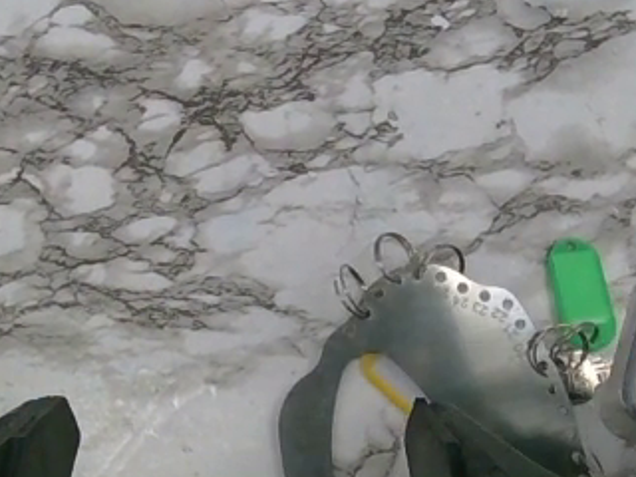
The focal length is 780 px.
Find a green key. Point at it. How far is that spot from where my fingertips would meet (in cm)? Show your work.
Where the fingertips would meet: at (239, 420), depth ≈ 14.9 cm
Green key: at (575, 271), depth ≈ 32.6 cm
Ahead = object depth - fingertip depth = 32.6 - 14.9 = 17.7 cm
Right of the fingertips ≈ 13.3 cm
Down from the fingertips ≈ -4.0 cm
Straight-line distance = sqrt(ahead^2 + right^2 + down^2) = sqrt(17.7^2 + 13.3^2 + (-4.0)^2) = 22.5 cm
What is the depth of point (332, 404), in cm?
32.1
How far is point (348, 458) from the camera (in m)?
0.318
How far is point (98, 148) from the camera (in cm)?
33.8
